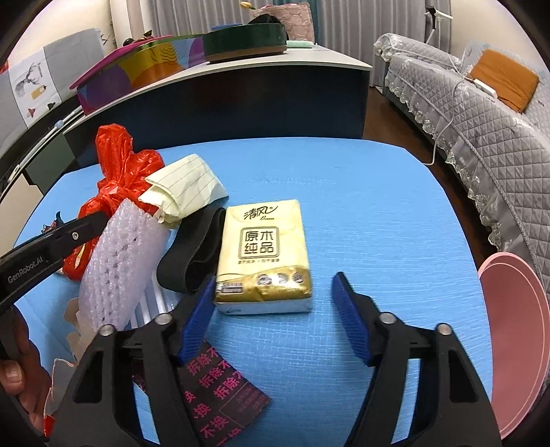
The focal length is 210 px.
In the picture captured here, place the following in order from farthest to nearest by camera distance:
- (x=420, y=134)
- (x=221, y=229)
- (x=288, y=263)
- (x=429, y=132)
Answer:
(x=420, y=134) > (x=429, y=132) > (x=221, y=229) > (x=288, y=263)

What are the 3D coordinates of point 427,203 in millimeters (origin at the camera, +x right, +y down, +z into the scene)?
(147, -22, 165)

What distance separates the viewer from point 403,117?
1.05 meters

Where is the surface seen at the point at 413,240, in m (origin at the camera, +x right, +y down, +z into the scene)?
(0.110, 0.012, 0.142)

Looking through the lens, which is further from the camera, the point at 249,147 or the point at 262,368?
the point at 249,147

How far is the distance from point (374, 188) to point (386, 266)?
0.08m

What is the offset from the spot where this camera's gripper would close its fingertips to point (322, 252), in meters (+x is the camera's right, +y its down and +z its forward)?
(0.032, -0.018, 0.015)

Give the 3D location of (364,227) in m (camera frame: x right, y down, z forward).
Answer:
(0.070, 0.002, 0.154)

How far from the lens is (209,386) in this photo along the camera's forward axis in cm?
8.2

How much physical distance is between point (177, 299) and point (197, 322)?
0.175 feet

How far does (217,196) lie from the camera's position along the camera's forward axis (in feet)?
0.55

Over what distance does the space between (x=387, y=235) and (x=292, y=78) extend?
191mm

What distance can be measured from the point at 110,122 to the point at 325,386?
432 mm

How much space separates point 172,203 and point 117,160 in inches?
3.41

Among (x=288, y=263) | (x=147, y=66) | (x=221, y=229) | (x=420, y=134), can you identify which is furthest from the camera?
(x=420, y=134)

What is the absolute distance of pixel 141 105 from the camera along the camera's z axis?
0.738 feet

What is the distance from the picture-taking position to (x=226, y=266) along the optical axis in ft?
0.37

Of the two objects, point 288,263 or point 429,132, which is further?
point 429,132

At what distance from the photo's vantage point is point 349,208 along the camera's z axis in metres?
0.17

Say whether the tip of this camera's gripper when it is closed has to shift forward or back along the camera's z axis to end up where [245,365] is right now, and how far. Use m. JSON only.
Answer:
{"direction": "back", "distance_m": 0.029}

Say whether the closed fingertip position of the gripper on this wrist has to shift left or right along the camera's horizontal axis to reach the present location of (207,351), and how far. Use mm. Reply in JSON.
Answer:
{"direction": "left", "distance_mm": 39}

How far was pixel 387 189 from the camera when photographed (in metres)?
0.18

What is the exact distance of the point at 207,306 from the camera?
0.09 meters

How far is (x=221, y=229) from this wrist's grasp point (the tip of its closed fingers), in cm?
5.2

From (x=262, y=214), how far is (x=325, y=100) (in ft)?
0.56

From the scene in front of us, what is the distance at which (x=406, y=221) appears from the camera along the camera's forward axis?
15.4 centimetres

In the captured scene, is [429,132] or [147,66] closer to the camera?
[147,66]
